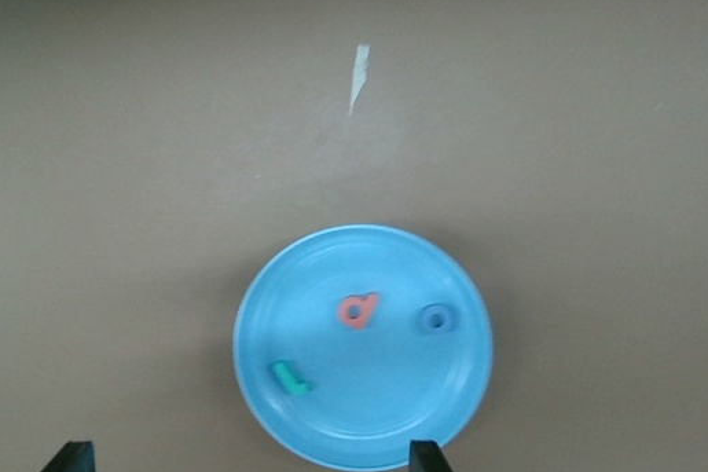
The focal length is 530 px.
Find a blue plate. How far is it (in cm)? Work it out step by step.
Location: (363, 326)
Opposite edges: (234, 348), (491, 348)
Span in the image = 491 - 234 = 257 px
Actual span ≈ 20.0 cm
Distance from the camera = focal length · actual span / span in the image = 530 · 20.0 / 257 = 41.2 cm
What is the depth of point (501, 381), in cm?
43.3
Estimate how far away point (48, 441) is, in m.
0.47
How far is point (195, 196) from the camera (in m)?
0.44
